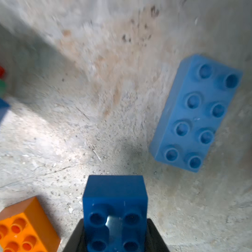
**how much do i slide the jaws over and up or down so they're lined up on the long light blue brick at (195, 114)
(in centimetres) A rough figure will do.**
right: 5, up: 6

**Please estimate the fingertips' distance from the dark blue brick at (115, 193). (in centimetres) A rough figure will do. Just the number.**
3

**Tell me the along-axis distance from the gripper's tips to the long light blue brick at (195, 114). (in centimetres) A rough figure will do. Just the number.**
3

